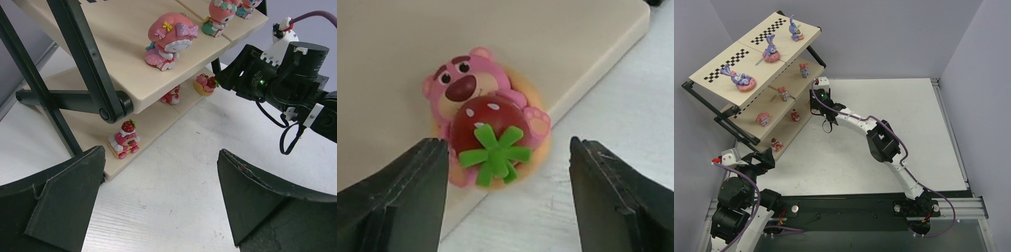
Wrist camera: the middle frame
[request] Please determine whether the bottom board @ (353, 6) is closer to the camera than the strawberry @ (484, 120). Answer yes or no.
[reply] No
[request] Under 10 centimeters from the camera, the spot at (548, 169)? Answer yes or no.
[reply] No
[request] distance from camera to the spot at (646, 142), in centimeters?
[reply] 23.7 centimeters
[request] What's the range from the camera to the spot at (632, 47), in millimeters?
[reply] 248 millimeters
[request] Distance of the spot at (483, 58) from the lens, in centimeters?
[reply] 19.9 centimeters
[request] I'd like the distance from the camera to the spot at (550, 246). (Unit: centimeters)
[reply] 23.5 centimeters
